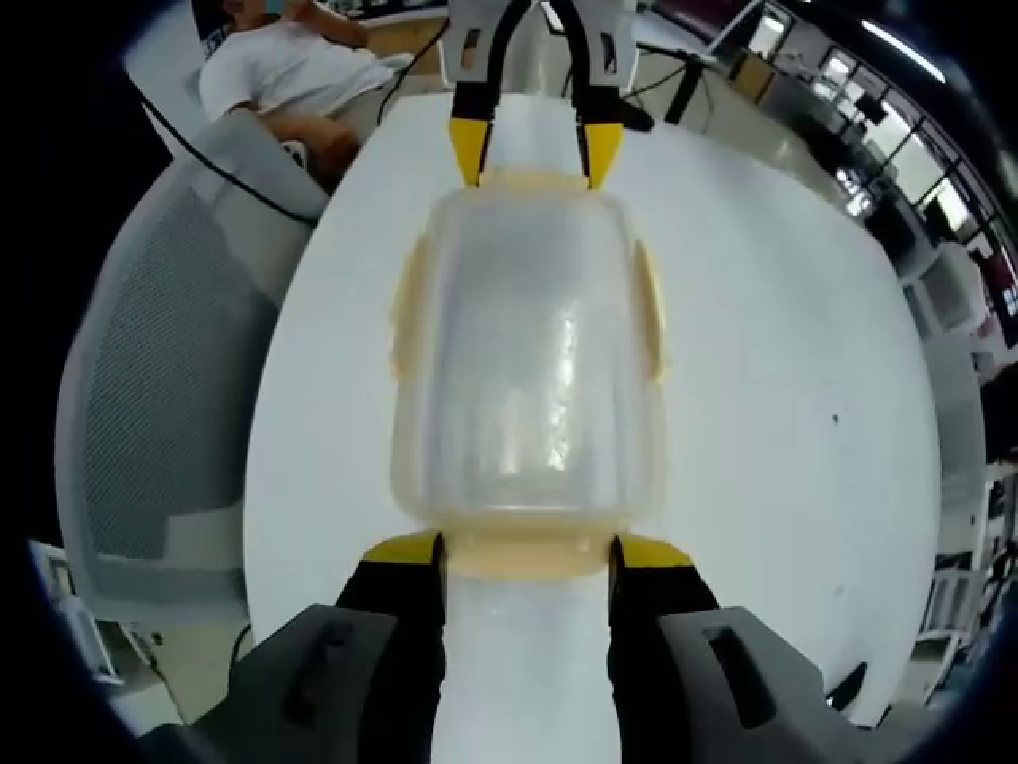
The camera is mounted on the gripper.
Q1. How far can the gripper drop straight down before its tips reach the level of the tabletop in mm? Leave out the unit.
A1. 92

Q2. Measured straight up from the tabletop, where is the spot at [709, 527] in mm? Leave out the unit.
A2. 0

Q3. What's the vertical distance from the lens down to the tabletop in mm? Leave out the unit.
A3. 229

